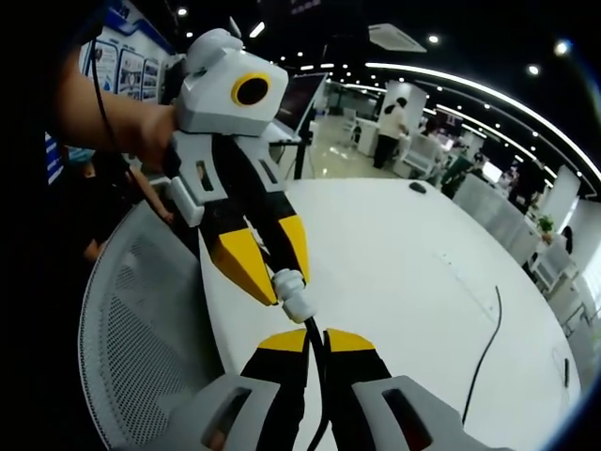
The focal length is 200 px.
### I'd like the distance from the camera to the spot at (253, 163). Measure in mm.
Roughly 141 mm.

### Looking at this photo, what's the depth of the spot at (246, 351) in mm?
It's 245 mm away.

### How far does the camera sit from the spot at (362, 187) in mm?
The camera is 760 mm from the spot at (362, 187).

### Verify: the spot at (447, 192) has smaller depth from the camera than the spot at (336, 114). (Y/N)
Y

